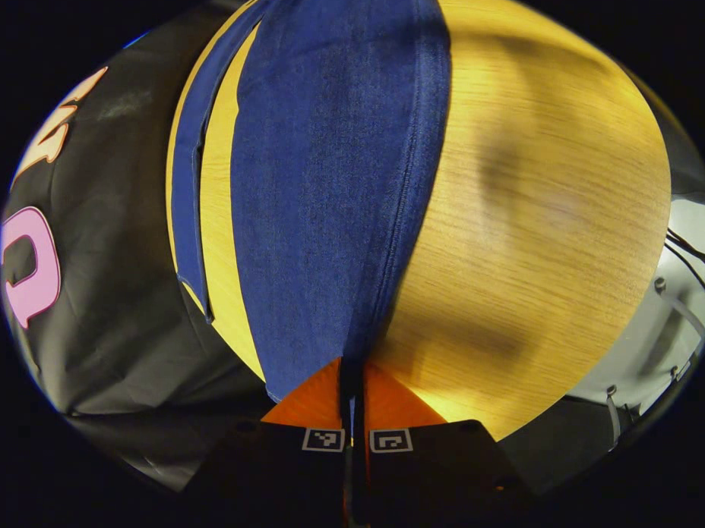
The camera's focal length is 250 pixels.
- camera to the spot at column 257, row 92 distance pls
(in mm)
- Around 133 mm.
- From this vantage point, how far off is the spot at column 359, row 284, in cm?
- Somewhere near 12.0 cm.
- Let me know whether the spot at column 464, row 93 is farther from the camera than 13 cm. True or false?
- False
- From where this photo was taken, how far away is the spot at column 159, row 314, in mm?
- The camera is 497 mm from the spot at column 159, row 314.
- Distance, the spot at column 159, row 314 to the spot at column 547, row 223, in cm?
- Somewhere around 75.8 cm.
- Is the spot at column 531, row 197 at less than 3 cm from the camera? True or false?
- False
